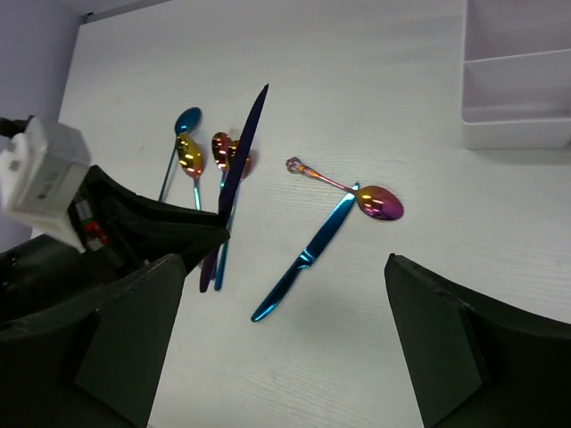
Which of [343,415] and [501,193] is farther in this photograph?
[343,415]

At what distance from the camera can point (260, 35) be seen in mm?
526

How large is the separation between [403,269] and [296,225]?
32.0cm

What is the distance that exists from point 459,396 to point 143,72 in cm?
70.2

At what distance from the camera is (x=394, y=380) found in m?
0.361

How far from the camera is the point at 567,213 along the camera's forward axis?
0.317 meters

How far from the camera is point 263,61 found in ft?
1.688

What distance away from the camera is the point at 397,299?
132 millimetres

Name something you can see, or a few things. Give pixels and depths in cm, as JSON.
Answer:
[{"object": "white organizer tray", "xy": [518, 79], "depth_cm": 30.6}, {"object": "pink-gold spoon", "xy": [379, 202], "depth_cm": 38.9}, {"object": "teal-blue knife", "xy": [308, 254], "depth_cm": 42.7}]

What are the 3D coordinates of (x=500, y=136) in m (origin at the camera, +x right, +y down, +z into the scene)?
(0.200, -0.069, 0.318)

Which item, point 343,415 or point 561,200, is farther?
point 343,415

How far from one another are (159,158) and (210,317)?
0.277m

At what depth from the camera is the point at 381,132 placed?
1.353 ft

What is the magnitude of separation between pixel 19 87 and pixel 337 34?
2.199 ft

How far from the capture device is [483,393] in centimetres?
7.5

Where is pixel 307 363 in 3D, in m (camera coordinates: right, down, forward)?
(0.029, 0.175, 0.407)

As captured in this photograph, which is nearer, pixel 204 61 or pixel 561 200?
pixel 561 200

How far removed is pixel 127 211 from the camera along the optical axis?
0.788 ft
